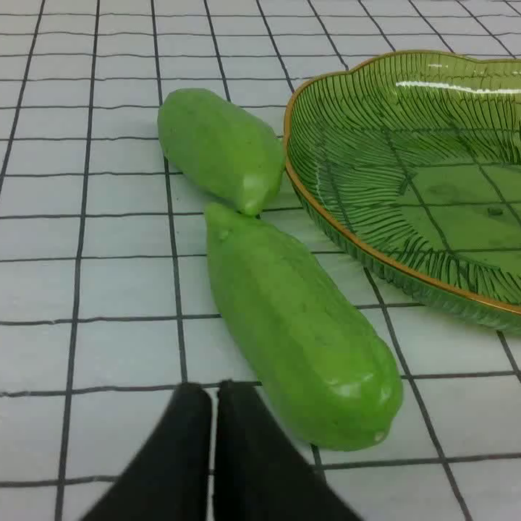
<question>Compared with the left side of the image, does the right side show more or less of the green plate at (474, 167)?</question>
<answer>More</answer>
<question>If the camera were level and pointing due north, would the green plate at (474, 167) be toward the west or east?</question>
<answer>East</answer>
